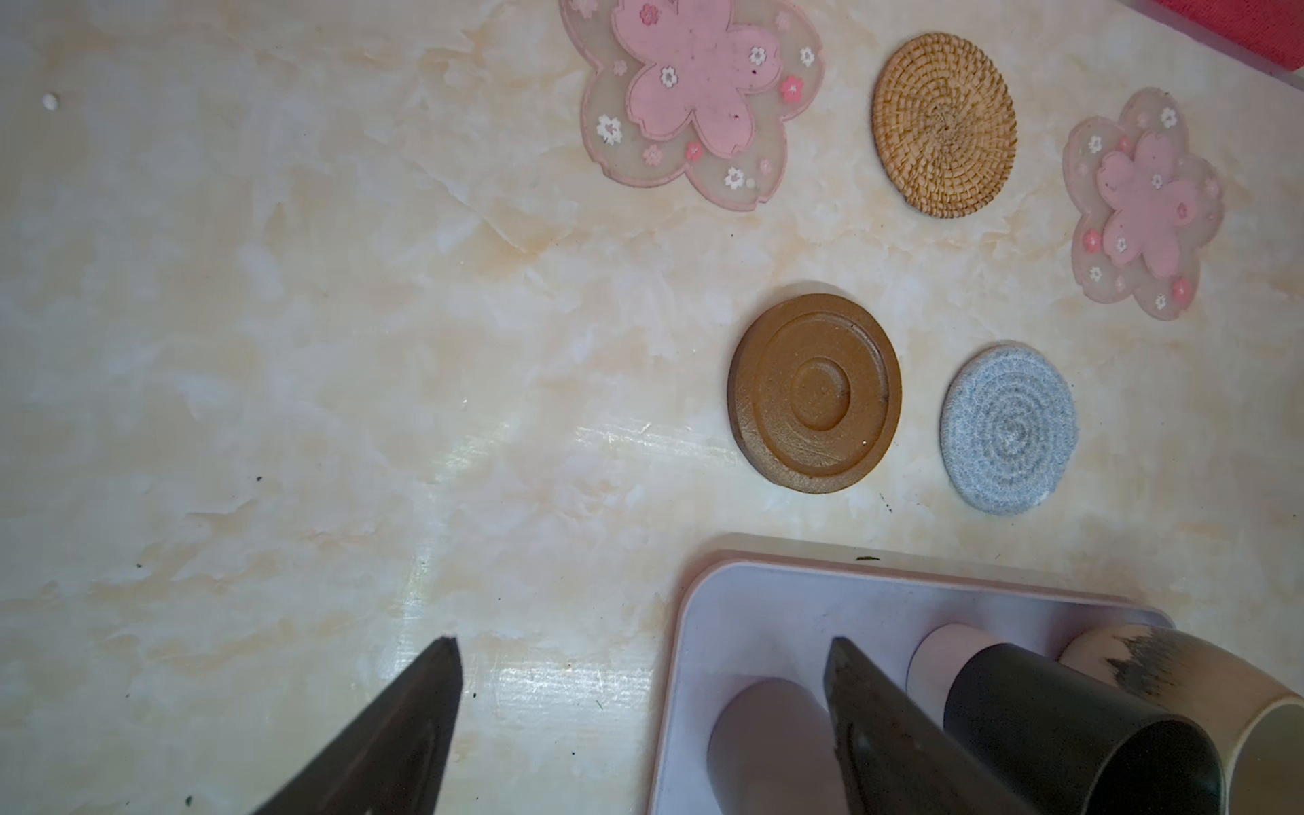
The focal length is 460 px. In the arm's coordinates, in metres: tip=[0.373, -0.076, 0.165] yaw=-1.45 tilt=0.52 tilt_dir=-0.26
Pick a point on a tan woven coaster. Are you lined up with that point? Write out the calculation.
Tan woven coaster: pixel (944, 123)
Where the gripper would land: (577, 504)
Gap right in the picture ≈ 0.231 m
Gap up in the picture ≈ 0.218 m
Picture right, in the arm's axes = (cos(yaw), sin(yaw)) = (cos(-1.45), sin(-1.45)) = (0.121, -0.993)
Picture up, in the arm's axes = (-sin(yaw), cos(yaw)) = (0.993, 0.121)
Move = gap right * picture right + gap up * picture up = 0.231 * (0.121, -0.993) + 0.218 * (0.993, 0.121) = (0.244, -0.203) m
Goal = tip + move = (0.373, -0.076) + (0.244, -0.203) = (0.617, -0.279) m
Length of the move = sqrt(0.244^2 + (-0.203)^2) = 0.317 m
Lined up (within 0.02 m)? 0.317 >= 0.02, so no
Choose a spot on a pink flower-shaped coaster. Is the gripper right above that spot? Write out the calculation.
Pink flower-shaped coaster: pixel (708, 69)
Where the gripper would land: (577, 504)
Gap right in the picture ≈ 0.073 m
Gap up in the picture ≈ 0.228 m
Picture right, in the arm's axes = (cos(yaw), sin(yaw)) = (cos(-1.45), sin(-1.45)) = (0.121, -0.993)
Picture up, in the arm's axes = (-sin(yaw), cos(yaw)) = (0.993, 0.121)
Move = gap right * picture right + gap up * picture up = 0.073 * (0.121, -0.993) + 0.228 * (0.993, 0.121) = (0.235, -0.045) m
Goal = tip + move = (0.373, -0.076) + (0.235, -0.045) = (0.608, -0.121) m
Length of the move = sqrt(0.235^2 + (-0.045)^2) = 0.239 m
Lined up (within 0.02 m)? 0.239 >= 0.02, so no
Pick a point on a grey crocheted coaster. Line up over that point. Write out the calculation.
Grey crocheted coaster: pixel (1007, 411)
Where the gripper would land: (577, 504)
Gap right in the picture ≈ 0.282 m
Gap up in the picture ≈ 0.045 m
Picture right, in the arm's axes = (cos(yaw), sin(yaw)) = (cos(-1.45), sin(-1.45)) = (0.121, -0.993)
Picture up, in the arm's axes = (-sin(yaw), cos(yaw)) = (0.993, 0.121)
Move = gap right * picture right + gap up * picture up = 0.282 * (0.121, -0.993) + 0.045 * (0.993, 0.121) = (0.079, -0.275) m
Goal = tip + move = (0.373, -0.076) + (0.079, -0.275) = (0.452, -0.351) m
Length of the move = sqrt(0.079^2 + (-0.275)^2) = 0.286 m
Lined up to begin with (within 0.02 m)? 0.286 >= 0.02, so no
